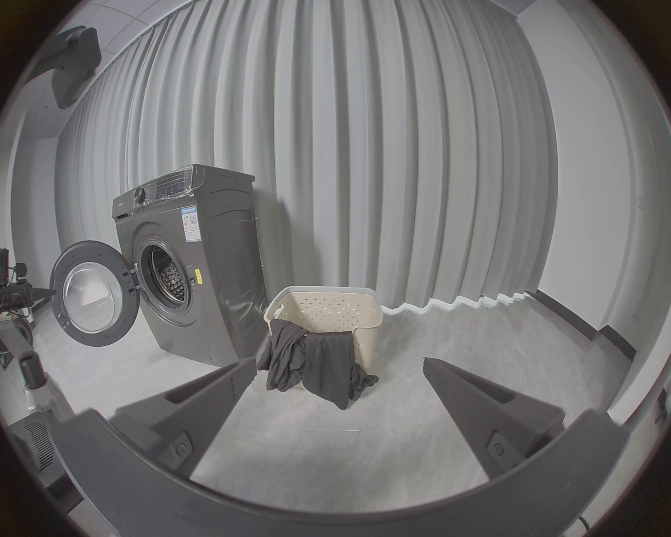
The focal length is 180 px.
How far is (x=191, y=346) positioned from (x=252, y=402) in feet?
1.312

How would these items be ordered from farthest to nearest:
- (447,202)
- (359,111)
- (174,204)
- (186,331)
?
(447,202) > (359,111) > (186,331) > (174,204)

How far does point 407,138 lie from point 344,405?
1.261 m

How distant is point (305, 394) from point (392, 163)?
3.919ft

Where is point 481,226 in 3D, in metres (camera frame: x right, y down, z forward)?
(0.957, -0.269, 0.981)

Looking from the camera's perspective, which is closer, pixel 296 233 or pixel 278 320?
pixel 278 320

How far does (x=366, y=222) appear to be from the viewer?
0.983 meters

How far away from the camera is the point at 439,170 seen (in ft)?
2.808

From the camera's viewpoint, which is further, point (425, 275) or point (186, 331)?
point (425, 275)

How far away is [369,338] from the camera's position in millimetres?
519

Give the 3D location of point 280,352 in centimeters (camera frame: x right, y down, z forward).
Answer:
(-16.7, 25.5, 49.7)

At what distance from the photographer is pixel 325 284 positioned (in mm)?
1162

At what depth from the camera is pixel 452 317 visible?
1049 millimetres

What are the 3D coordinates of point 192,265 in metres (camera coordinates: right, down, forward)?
(-0.497, -0.008, 0.523)

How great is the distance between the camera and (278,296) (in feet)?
2.221

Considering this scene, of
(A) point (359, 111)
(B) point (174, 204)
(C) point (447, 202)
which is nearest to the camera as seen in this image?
(B) point (174, 204)

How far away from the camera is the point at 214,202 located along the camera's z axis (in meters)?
0.523

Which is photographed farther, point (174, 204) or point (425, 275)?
point (425, 275)

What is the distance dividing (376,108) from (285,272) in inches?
43.52

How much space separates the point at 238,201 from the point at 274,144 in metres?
0.491

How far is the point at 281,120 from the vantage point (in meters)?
0.809

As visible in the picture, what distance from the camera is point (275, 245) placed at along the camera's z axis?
1.075 meters

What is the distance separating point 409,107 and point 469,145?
42.2cm
